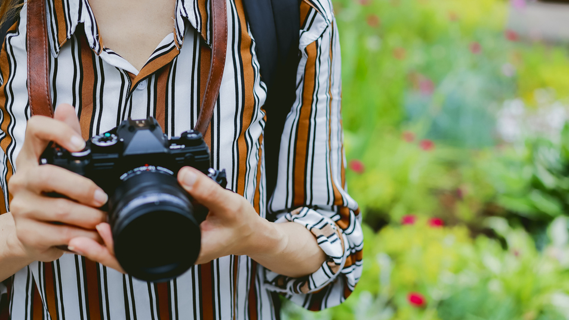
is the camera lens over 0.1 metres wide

no

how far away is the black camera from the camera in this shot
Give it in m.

about 0.399 metres

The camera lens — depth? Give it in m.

about 0.416 metres

